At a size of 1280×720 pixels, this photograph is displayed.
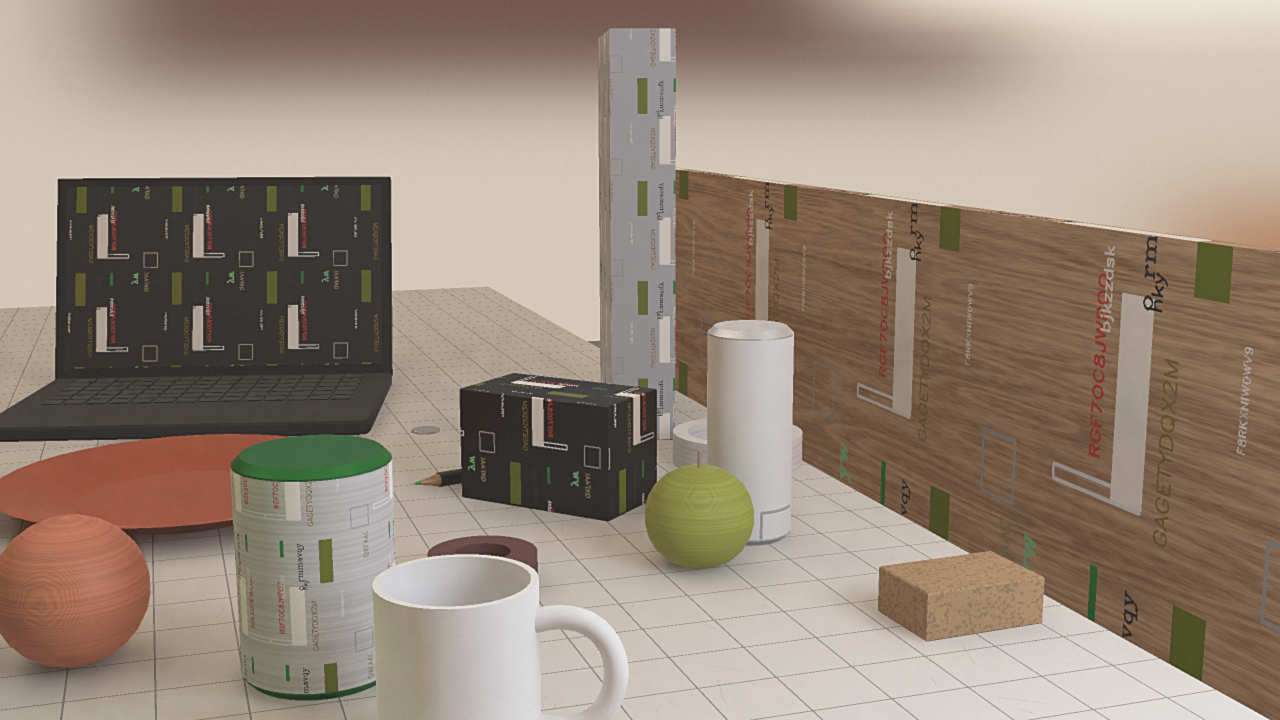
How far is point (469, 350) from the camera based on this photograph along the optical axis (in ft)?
5.146

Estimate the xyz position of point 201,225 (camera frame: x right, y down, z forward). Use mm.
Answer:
(-421, -129, 1379)

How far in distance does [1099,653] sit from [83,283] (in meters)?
1.022

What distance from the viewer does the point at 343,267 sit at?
138.6cm

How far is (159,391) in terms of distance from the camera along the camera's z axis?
1.290m

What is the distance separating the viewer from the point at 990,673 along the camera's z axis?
69.1cm

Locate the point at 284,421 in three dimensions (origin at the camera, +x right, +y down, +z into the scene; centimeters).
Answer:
(-29.1, 5.0, 117.5)

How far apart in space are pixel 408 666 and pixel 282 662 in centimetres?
12.5

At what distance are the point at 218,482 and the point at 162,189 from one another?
0.466 metres

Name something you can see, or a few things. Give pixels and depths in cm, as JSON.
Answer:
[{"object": "ball", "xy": [72, 591], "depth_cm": 66.7}]

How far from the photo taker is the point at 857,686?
676mm

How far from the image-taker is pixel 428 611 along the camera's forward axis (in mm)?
549

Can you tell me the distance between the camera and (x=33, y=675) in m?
0.691

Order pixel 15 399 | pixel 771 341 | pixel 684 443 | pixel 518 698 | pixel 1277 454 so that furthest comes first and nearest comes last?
pixel 15 399, pixel 684 443, pixel 1277 454, pixel 771 341, pixel 518 698

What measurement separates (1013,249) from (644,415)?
45.1 centimetres

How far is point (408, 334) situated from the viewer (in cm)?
167.4

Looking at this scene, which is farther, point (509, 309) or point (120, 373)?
point (509, 309)

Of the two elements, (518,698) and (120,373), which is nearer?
(518,698)
